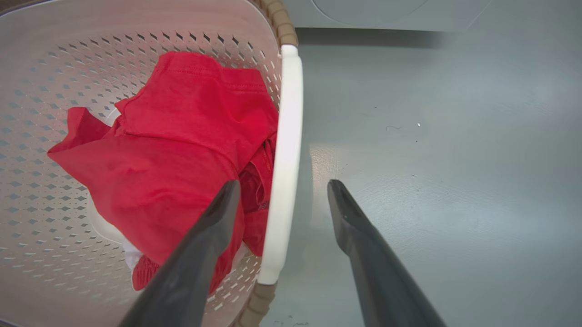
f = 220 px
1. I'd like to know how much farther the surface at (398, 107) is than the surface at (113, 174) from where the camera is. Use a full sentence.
The difference in camera distance, the surface at (398, 107) minus the surface at (113, 174), is 10.6 centimeters.
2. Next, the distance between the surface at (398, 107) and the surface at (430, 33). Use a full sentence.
The segment joining the surface at (398, 107) and the surface at (430, 33) has a length of 10.3 centimeters.
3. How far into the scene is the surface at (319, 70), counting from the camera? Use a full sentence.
The range from the camera to the surface at (319, 70) is 27.4 centimeters.
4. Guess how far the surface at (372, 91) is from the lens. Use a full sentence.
The depth of the surface at (372, 91) is 26.2 centimeters.
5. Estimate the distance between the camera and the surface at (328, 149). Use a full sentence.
The surface at (328, 149) appears at a camera distance of 26.0 centimeters.
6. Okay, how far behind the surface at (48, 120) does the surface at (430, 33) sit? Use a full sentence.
The depth gap between the surface at (48, 120) and the farther surface at (430, 33) is 4.8 centimeters.
